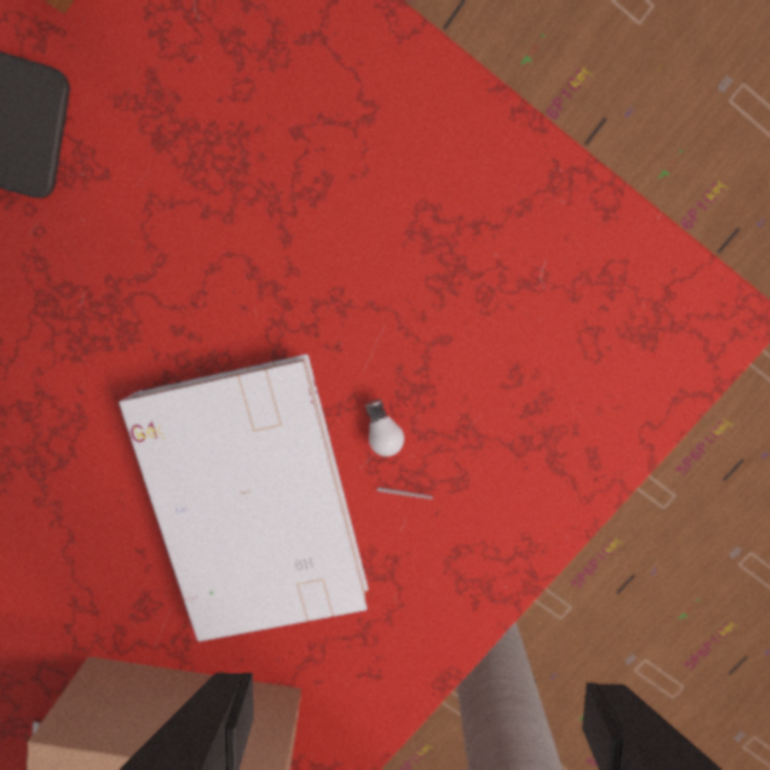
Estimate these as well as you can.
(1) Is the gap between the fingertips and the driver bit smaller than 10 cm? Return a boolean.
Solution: false
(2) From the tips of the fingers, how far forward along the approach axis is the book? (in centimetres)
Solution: about 25.0 cm
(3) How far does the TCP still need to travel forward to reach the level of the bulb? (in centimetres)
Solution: about 25.3 cm
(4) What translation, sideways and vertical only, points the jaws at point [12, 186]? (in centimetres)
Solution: left 23.4 cm, up 14.7 cm
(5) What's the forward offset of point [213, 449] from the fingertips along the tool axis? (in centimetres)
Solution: about 24.9 cm
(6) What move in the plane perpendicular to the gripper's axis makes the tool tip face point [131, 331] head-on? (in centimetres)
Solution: left 17.2 cm, up 5.8 cm
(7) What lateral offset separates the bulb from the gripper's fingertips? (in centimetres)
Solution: left 1.0 cm
